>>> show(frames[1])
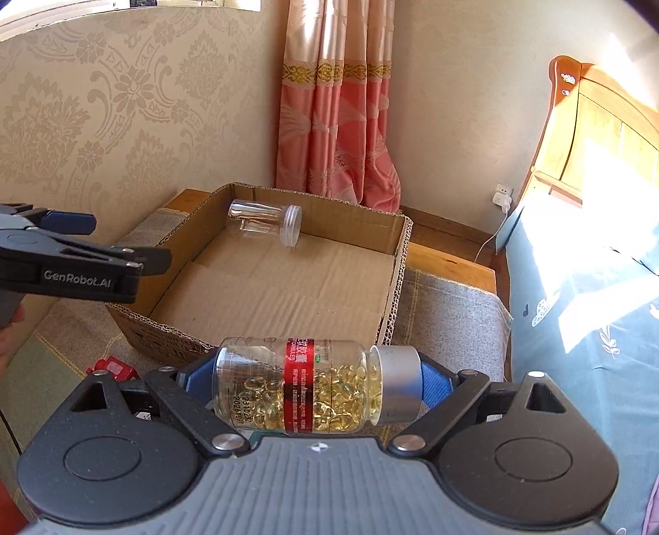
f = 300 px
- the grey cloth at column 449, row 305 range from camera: 36.3cm
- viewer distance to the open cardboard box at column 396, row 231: 38.0cm
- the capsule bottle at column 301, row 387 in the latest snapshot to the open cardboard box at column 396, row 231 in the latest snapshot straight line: 30.9cm
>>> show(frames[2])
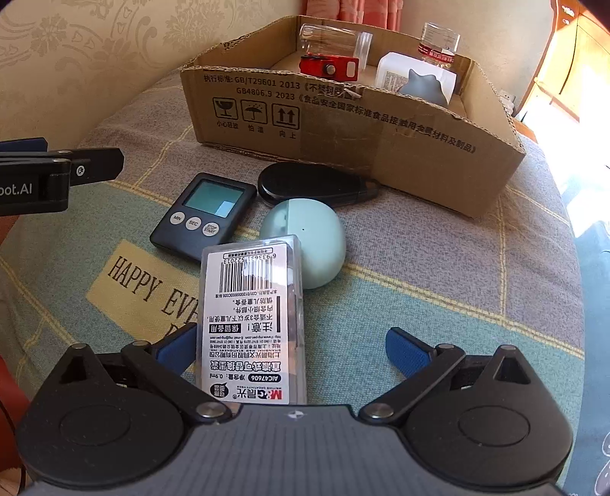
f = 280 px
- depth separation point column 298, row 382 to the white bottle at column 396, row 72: 12.2cm
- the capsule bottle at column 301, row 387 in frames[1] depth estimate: 10.8cm
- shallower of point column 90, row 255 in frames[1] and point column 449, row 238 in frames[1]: Point column 90, row 255 in frames[1]
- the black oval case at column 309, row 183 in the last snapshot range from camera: 19.0cm
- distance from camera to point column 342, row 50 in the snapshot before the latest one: 64.0cm
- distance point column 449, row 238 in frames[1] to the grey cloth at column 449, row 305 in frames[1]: 116.9cm
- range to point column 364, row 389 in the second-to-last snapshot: 11.1cm
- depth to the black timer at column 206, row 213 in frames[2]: 18.1cm
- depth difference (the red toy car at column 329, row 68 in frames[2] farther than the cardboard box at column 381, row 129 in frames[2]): 7.2cm
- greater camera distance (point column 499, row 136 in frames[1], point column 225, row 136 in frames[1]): Point column 499, row 136 in frames[1]
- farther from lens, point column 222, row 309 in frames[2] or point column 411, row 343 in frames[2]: Point column 222, row 309 in frames[2]
